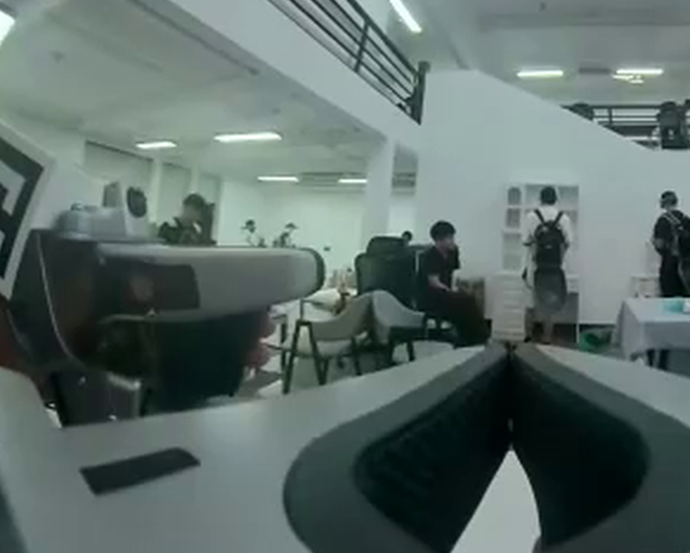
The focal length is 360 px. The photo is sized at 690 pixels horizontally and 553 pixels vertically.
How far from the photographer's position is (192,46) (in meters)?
3.148

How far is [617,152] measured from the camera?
368.4 cm

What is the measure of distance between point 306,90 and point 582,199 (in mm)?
3744

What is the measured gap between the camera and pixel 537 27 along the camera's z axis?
568.2cm

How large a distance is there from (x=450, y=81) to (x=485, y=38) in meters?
3.252

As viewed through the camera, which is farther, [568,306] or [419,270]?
[568,306]

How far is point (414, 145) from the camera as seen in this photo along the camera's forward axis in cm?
521.5

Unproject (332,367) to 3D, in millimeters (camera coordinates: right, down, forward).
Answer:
(-140, 848, 3632)

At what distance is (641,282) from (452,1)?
627.5cm

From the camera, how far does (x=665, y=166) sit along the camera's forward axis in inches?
133.11

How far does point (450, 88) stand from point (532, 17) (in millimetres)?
3245

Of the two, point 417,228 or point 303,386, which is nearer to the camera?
point 303,386

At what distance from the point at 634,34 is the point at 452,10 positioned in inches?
173.38

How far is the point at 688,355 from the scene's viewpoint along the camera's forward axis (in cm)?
261.6

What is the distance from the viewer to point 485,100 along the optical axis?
4663 millimetres

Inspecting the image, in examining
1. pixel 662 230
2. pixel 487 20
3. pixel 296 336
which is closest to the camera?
pixel 296 336

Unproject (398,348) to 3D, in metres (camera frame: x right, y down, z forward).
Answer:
(0.337, 0.491, 2.518)

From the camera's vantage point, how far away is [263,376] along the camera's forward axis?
345.7cm

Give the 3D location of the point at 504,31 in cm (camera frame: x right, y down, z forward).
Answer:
(321.6, -546.0, 617.0)

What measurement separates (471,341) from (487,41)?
7353 millimetres

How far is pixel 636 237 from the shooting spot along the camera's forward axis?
367.4 centimetres

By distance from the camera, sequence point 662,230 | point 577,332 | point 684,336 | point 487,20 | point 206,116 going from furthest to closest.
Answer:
point 487,20, point 206,116, point 577,332, point 662,230, point 684,336
